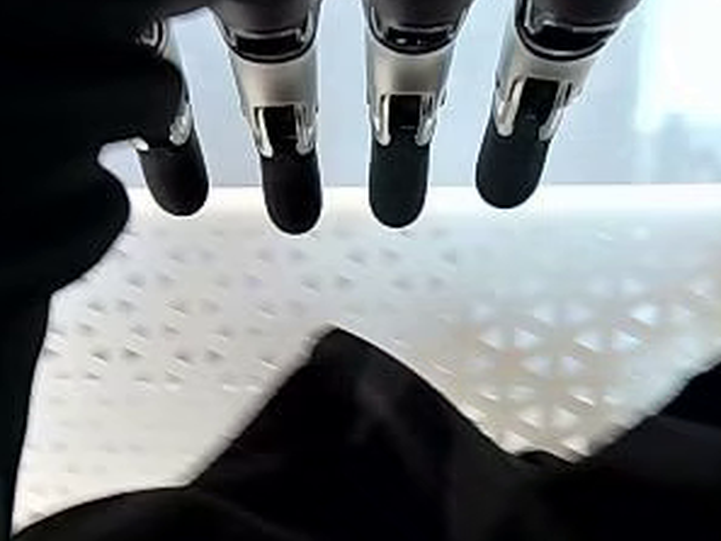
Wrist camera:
Distance of point column 336, row 302 from camera < 68 cm? Write 1 for yes and 0 for no.
Answer: 1
Range to point column 549, row 304?
Answer: around 28.1 cm
Give me the range from the camera to point column 588, row 343.
Answer: around 28.1 cm
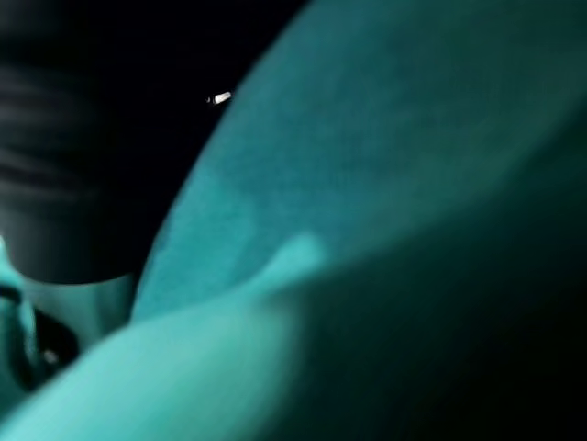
Distance of point column 553, row 182 from camera < 10 cm? Write 1 for yes and 0 for no.
Answer: 1
Range to point column 50, row 74?
Answer: around 9.4 cm
Give me the range from the camera to point column 310, row 73.
Answer: around 8.8 cm
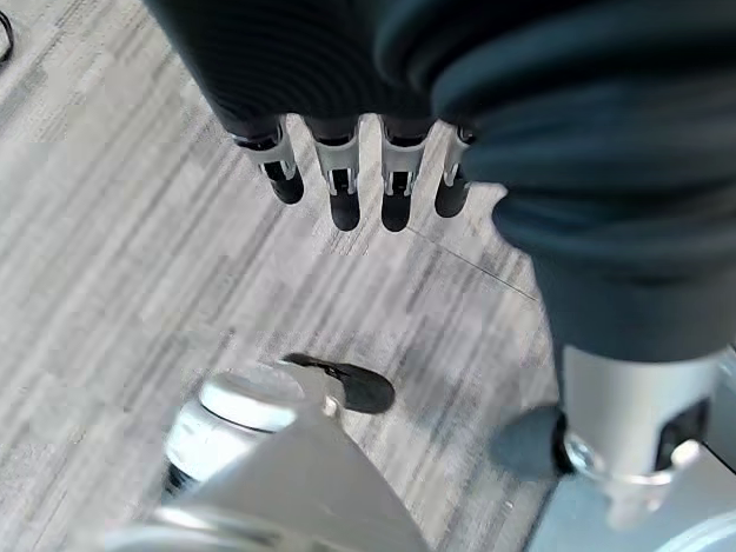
Distance of point column 643, row 363 from camera < 9 cm? Write 1 for yes and 0 for no.
Answer: 1
Range to point column 98, row 360?
Answer: around 50.4 cm
Give me the range from the camera to point column 194, row 440.
Answer: around 23.2 cm
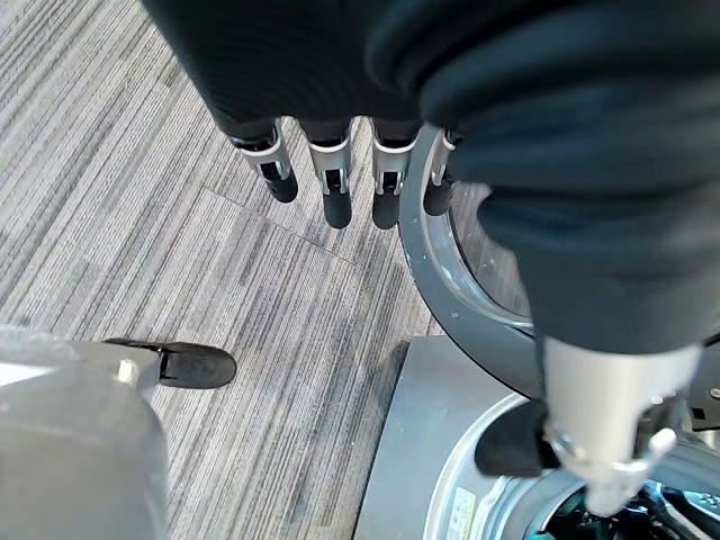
Distance of point column 568, row 308 from camera < 12 cm? Write 1 for yes and 0 for no.
Answer: 1
Range to point column 106, row 147?
Answer: around 50.0 cm
Give me the range from the camera to point column 542, row 431.
Answer: around 10.1 cm
